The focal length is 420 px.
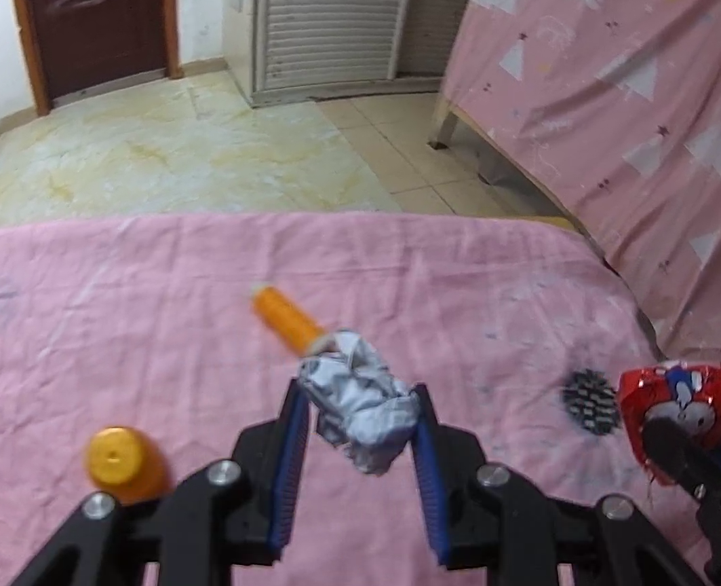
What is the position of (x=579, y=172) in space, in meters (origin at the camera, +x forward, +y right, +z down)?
(1.187, 0.710, -0.393)

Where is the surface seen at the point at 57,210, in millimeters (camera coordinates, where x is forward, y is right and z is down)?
(1285, -1165, -324)

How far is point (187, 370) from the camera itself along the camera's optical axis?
8.36 inches

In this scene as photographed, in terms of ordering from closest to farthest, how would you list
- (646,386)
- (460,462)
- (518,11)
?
(460,462) → (646,386) → (518,11)

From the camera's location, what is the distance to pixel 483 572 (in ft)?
0.538

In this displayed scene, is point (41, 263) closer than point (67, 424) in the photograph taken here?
No

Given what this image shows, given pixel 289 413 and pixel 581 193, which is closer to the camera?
pixel 289 413

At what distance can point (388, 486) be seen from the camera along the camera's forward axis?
189 millimetres

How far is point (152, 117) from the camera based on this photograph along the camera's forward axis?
1.730 meters

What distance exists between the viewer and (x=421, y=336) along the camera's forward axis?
0.247 m

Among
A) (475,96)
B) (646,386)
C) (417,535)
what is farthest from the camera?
(475,96)

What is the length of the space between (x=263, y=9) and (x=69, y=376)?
1.804 metres

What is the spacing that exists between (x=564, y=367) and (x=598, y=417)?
1.61 inches

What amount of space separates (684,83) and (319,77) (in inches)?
63.91

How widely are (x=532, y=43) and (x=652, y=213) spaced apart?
700 mm

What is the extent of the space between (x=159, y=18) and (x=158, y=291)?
7.611ft

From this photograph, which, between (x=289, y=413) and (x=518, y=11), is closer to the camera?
(x=289, y=413)

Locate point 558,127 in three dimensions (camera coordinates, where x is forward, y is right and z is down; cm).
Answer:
(120.8, 65.9, -55.0)

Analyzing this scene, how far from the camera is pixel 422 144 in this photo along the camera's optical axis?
181.4cm

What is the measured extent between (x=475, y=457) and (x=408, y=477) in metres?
0.120

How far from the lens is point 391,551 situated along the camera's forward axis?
0.169 m

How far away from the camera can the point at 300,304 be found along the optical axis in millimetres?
249

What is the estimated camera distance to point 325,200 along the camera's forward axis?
1.476m
